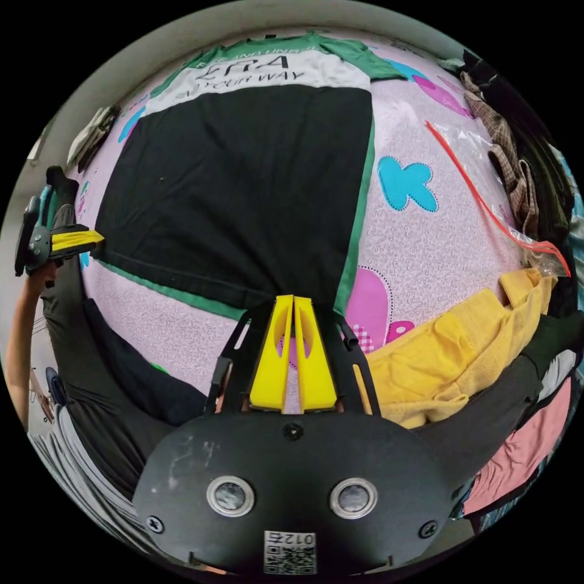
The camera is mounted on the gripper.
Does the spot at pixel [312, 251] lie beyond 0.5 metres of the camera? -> no
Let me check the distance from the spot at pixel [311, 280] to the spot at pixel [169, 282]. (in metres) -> ~0.221 metres
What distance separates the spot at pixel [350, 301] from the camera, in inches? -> ~8.5 inches
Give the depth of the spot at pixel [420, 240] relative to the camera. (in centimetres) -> ~19.8 centimetres
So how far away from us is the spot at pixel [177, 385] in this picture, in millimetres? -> ~244 millimetres
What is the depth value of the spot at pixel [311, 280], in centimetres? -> ~21.3 centimetres
